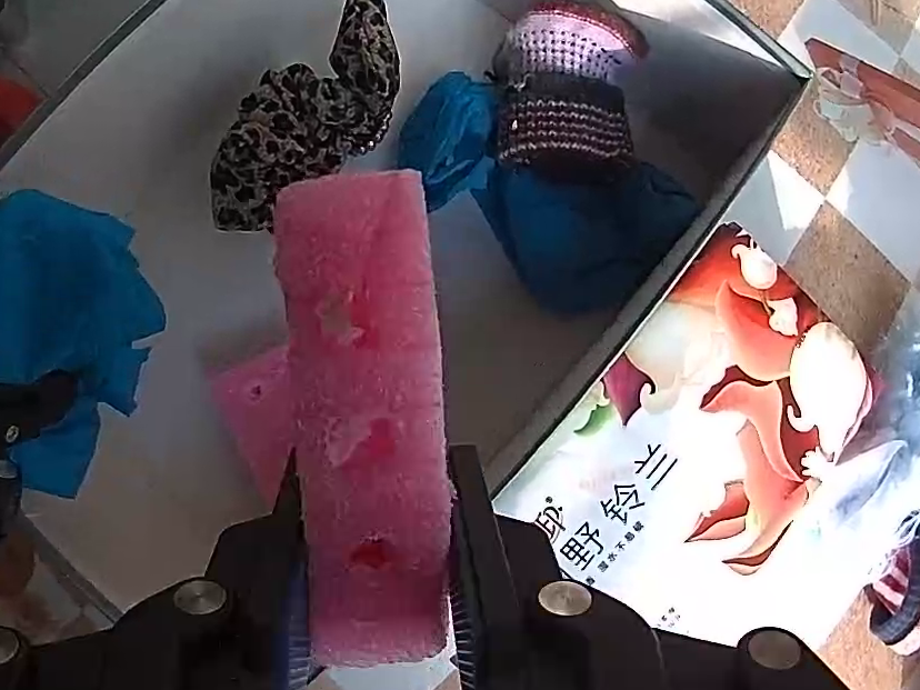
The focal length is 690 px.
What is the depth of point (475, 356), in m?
0.284
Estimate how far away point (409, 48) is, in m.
0.321
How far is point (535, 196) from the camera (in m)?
0.268
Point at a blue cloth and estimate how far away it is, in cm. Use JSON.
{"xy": [53, 290], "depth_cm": 16.7}
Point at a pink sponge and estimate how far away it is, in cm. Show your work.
Pixel: (350, 260)
Endpoints: (297, 425), (442, 410)
Apparent size = sqrt((442 - 297)^2 + (425 - 410)^2) = 146 px
Actual size: about 2.0 cm
Depth = focal length * actual size / apparent size = 690 * 2.0 / 146 = 9.5 cm
